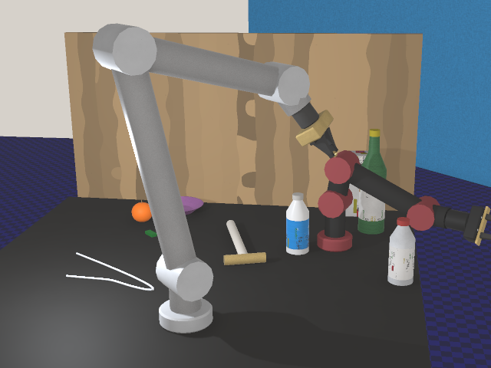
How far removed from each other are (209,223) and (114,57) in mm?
972

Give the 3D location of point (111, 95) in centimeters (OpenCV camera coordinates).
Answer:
(-45.1, -29.9, 250.5)

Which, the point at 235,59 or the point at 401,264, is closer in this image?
the point at 235,59

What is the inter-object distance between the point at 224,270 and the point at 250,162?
2.123 ft

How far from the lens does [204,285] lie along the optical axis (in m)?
1.595

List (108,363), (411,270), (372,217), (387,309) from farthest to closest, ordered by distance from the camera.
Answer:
(372,217) → (411,270) → (387,309) → (108,363)

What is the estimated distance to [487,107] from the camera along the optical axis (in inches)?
204.80

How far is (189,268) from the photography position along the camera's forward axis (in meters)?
1.563

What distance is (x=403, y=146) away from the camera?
2.386 m

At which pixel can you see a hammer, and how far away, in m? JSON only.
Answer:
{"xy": [241, 250], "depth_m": 1.982}

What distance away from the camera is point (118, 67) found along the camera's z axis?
53.92 inches

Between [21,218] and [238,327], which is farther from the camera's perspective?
[21,218]

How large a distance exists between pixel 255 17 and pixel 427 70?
7.129ft

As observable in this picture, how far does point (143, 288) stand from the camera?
180.8 cm

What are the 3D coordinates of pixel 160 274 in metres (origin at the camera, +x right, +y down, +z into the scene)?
(-0.184, 0.196, 1.615)

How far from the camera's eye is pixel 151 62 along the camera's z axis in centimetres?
140.2

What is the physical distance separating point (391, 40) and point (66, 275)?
3.948 feet

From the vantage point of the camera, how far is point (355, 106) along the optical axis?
2.376 m
